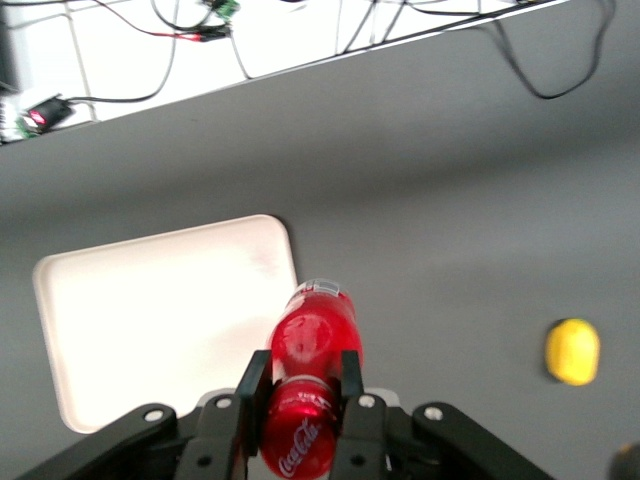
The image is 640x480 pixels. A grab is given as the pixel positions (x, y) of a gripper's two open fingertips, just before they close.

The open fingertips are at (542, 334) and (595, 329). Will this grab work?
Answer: Yes

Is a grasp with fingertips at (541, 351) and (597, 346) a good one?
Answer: Yes

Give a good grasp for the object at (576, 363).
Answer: [[536, 347], [601, 341]]

